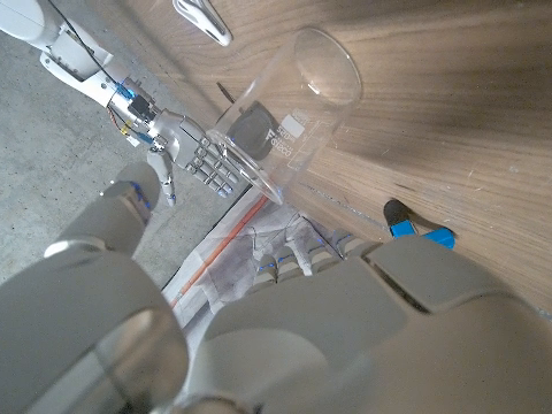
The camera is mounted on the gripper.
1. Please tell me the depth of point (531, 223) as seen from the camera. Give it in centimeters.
I'd say 16.6 cm.
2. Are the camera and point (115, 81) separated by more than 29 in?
No.
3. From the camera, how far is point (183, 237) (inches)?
Approximately 44.1 in.
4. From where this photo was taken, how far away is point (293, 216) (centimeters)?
Somewhere near 86.8 cm.
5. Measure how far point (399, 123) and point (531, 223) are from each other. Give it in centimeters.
roughly 10.5 cm
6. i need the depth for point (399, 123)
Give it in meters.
Depth: 0.186 m.
